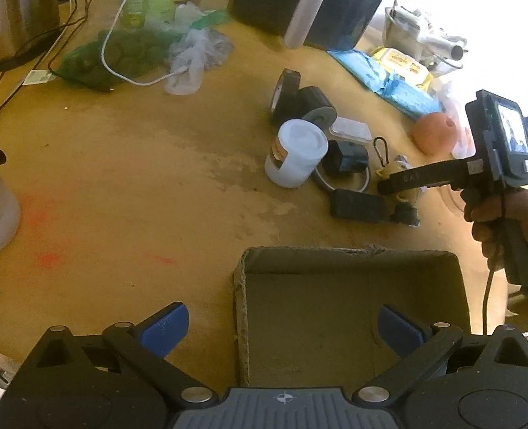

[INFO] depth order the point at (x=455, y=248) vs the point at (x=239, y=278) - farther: the point at (x=455, y=248)
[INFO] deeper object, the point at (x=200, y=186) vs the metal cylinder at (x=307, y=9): the metal cylinder at (x=307, y=9)
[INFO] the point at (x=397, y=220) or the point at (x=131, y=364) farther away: the point at (x=397, y=220)
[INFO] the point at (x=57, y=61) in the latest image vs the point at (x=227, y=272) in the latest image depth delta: 2.3 inches
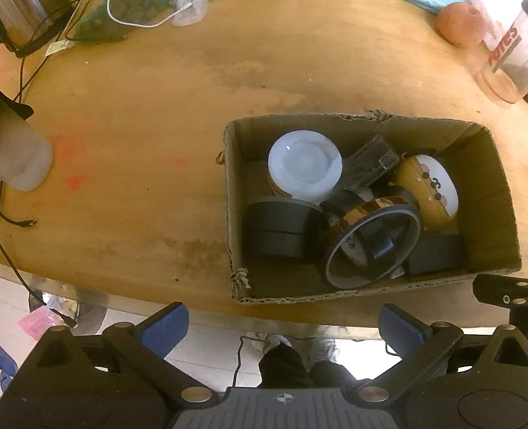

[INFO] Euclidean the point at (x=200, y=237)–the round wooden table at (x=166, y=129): 5.0 inches
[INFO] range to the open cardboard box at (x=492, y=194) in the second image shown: 8.3 inches
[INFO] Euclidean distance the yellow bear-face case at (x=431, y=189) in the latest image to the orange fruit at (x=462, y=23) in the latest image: 12.1 inches
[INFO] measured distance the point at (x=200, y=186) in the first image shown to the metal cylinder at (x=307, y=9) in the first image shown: 12.4 inches
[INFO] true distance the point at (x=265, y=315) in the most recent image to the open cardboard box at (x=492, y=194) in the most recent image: 9.1 inches
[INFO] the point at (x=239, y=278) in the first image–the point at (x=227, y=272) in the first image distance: 2.4 inches
